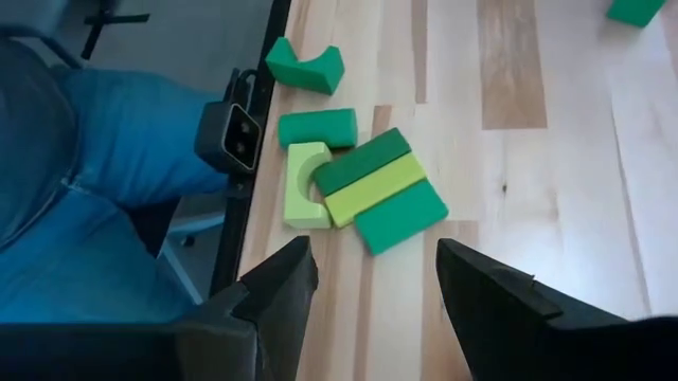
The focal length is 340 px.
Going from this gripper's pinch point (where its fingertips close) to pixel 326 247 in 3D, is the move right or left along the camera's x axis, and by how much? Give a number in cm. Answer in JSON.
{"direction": "left", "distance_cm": 2.4}

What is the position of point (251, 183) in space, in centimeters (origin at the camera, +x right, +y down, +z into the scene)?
(-7.8, -0.8, 29.0)

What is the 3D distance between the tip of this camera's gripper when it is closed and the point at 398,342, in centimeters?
14.5

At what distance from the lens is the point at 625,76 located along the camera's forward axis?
255 mm

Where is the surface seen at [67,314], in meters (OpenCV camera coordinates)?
(-0.432, 0.190, 0.529)

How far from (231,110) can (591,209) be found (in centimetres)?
26.4

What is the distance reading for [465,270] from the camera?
0.275 ft

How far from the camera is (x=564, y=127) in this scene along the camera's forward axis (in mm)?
252

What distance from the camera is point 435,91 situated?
28.7cm

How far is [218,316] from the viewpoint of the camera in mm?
59

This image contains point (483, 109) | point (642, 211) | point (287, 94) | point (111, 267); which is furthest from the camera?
point (111, 267)

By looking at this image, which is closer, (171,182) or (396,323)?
(396,323)

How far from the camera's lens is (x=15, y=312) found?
0.519 m

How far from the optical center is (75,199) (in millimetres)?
591

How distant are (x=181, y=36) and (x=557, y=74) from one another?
1821 mm

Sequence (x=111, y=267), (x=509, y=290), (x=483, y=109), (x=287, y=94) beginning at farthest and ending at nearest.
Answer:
1. (x=111, y=267)
2. (x=287, y=94)
3. (x=483, y=109)
4. (x=509, y=290)

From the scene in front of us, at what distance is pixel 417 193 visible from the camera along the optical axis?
0.246 metres

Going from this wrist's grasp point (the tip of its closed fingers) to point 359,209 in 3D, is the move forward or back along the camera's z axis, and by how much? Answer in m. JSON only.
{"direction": "forward", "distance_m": 0.141}

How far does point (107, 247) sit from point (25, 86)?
10.94 inches

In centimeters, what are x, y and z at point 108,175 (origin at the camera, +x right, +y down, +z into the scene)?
(-42.8, -3.2, 61.8)

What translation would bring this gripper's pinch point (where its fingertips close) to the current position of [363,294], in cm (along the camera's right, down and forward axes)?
(0.3, 5.3, 13.3)

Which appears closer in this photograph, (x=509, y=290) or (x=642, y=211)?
(x=509, y=290)

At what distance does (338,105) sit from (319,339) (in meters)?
0.191

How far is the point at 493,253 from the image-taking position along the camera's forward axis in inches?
9.18

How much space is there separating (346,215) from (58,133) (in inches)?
22.22

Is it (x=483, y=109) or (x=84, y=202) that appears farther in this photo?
(x=84, y=202)
